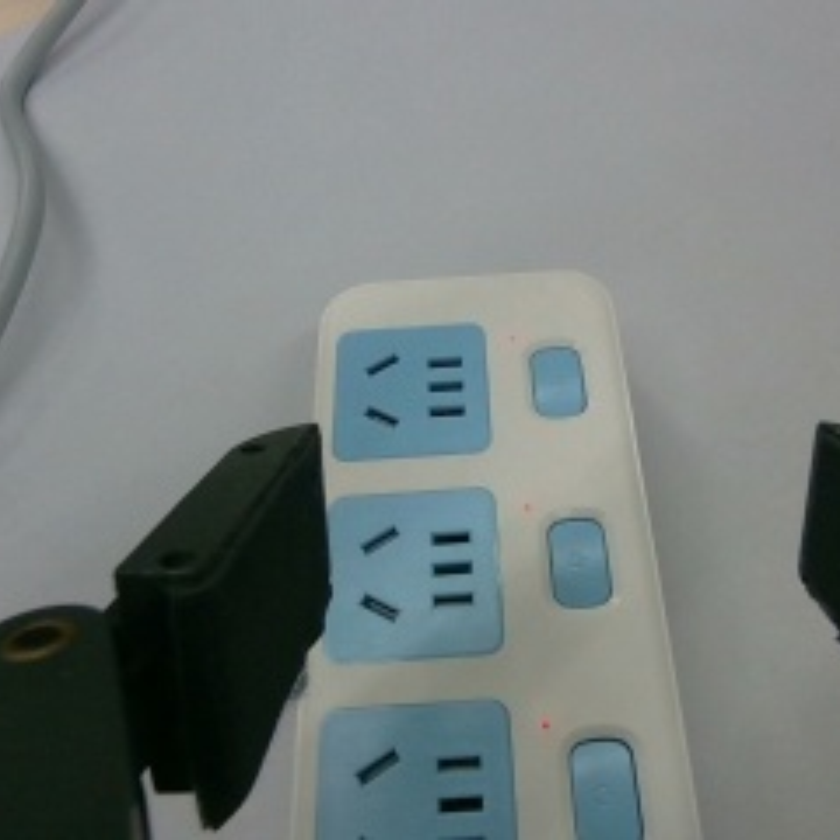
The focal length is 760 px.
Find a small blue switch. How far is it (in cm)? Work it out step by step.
Pixel: (603, 768)
Edges: (572, 792), (635, 787)
Size in the image = √((635 - 572)² + (792 - 787)²) = 63 px
Actual size ≈ 1.1 cm
Distance from the camera = focal length × actual size / size in the image = 760 × 1.1 / 63 = 13.3 cm
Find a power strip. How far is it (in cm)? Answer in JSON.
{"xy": [488, 719], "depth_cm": 13.8}
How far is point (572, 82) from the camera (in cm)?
26.7
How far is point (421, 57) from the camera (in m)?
0.28
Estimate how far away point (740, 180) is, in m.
0.24
